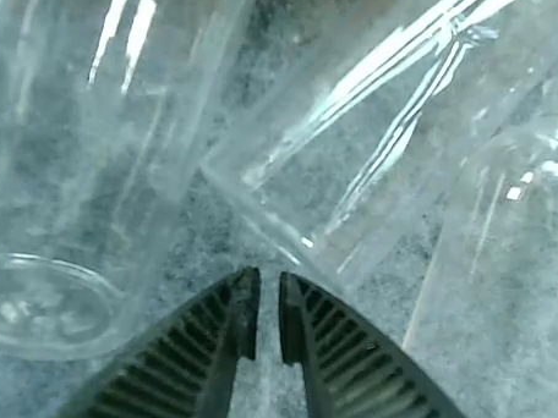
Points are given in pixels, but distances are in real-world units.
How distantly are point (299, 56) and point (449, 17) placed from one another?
41 millimetres

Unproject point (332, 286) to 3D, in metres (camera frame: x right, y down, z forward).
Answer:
(0.013, 0.019, 0.134)

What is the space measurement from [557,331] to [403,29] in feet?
0.282

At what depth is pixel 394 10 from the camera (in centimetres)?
13.9

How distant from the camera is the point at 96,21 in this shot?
13.6cm

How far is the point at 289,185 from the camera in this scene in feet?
0.444

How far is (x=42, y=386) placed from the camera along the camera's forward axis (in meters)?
0.130

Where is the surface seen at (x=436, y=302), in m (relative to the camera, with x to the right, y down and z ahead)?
(0.039, 0.023, 0.136)

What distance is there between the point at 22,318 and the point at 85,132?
0.045m

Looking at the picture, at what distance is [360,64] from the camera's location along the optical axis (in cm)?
13.8

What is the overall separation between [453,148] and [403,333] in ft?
0.157

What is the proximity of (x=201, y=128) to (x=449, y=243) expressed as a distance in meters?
0.068

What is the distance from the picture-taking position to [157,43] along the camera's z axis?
13.6 cm

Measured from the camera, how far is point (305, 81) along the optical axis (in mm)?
137

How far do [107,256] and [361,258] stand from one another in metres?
0.060

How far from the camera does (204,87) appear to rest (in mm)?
136

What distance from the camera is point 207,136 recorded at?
13.6cm

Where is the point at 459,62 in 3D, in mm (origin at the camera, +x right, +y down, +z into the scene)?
(47, -38, 139)
